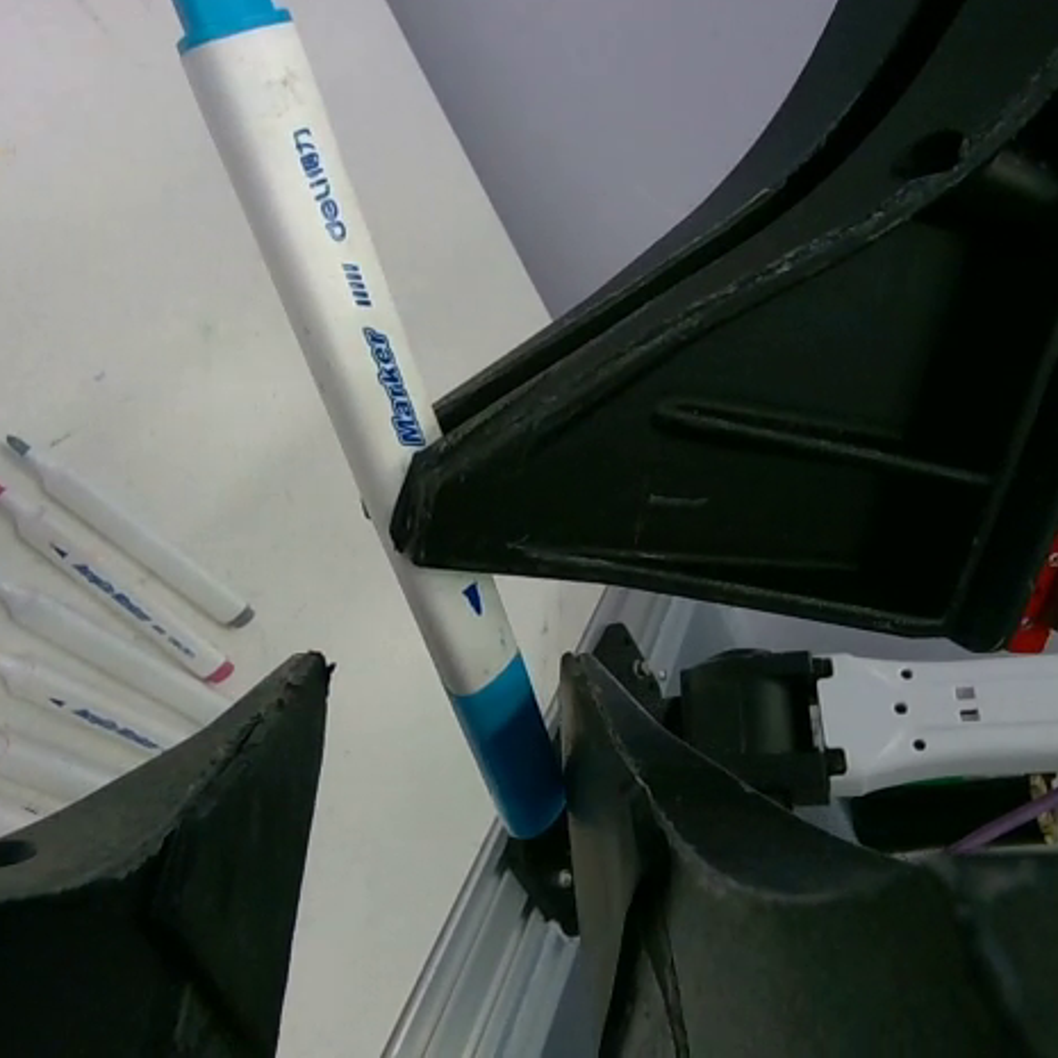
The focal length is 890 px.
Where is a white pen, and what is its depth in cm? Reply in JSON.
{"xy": [62, 483], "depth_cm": 31.1}
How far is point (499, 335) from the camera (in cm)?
59.5
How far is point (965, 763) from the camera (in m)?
0.432
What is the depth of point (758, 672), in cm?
45.5
